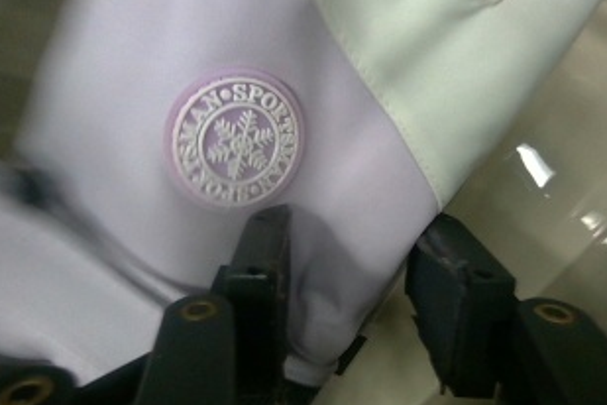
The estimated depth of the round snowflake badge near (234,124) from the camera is 8.6 cm.
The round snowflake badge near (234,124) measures 2.7 cm across.
